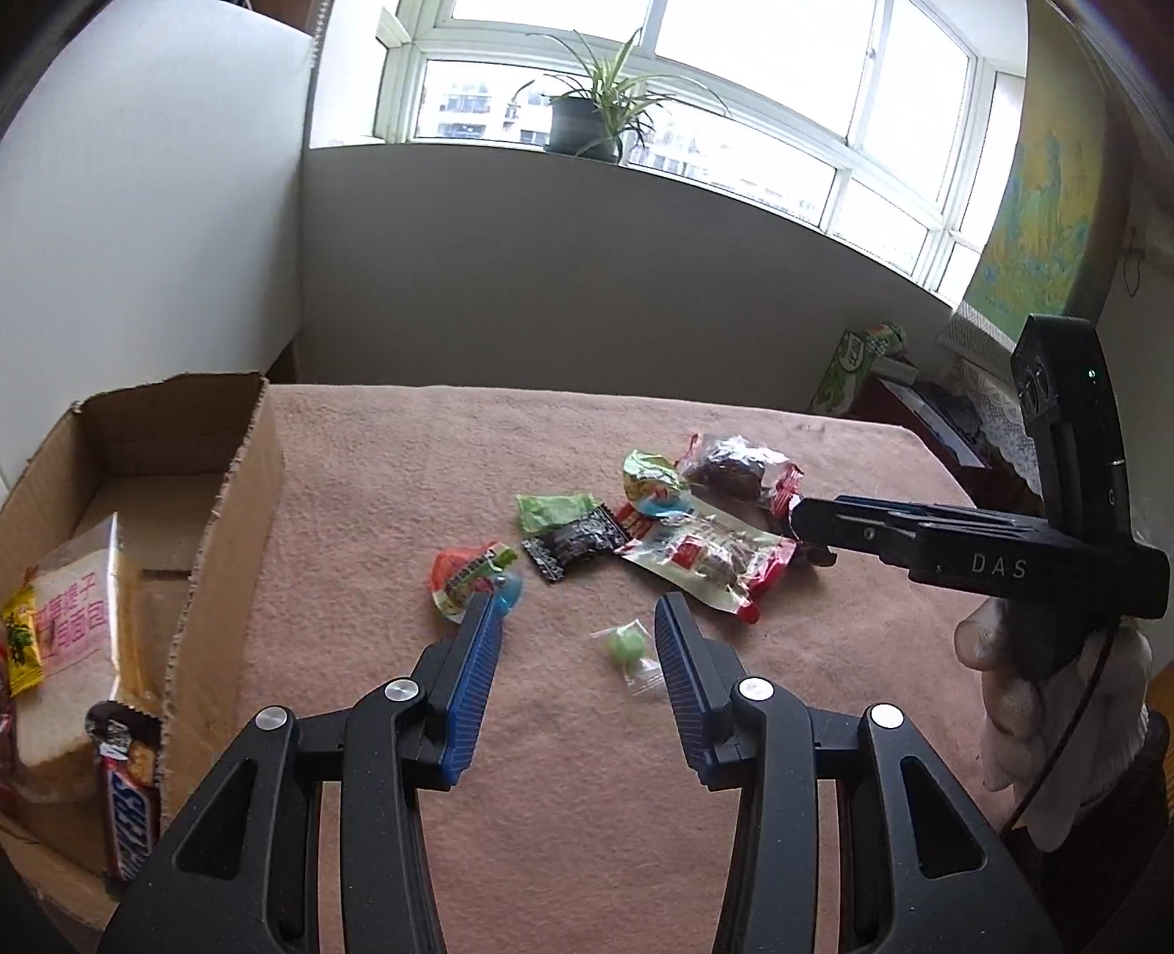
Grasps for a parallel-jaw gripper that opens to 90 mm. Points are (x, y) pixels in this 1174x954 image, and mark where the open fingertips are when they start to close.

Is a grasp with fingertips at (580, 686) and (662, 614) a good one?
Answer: No

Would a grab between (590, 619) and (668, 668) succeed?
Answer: Yes

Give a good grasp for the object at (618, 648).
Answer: [[580, 602], [677, 692]]

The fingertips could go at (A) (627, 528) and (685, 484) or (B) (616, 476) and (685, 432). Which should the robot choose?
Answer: A

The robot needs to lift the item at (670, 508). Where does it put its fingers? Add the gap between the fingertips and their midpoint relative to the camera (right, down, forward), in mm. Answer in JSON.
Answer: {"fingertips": [[601, 478], [702, 518]], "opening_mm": 66, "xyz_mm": [44, 6, 269]}

